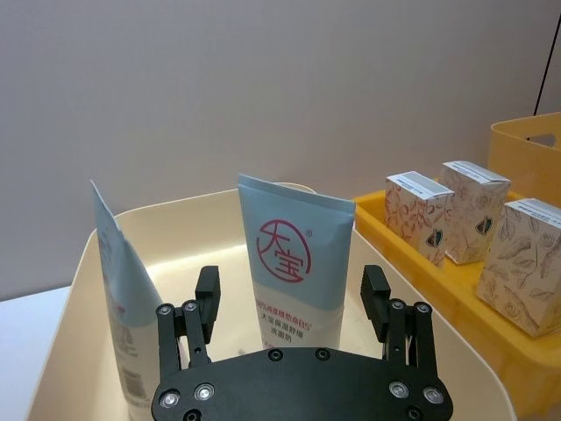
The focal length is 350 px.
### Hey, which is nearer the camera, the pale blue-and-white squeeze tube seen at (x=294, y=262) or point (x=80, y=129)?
the pale blue-and-white squeeze tube seen at (x=294, y=262)

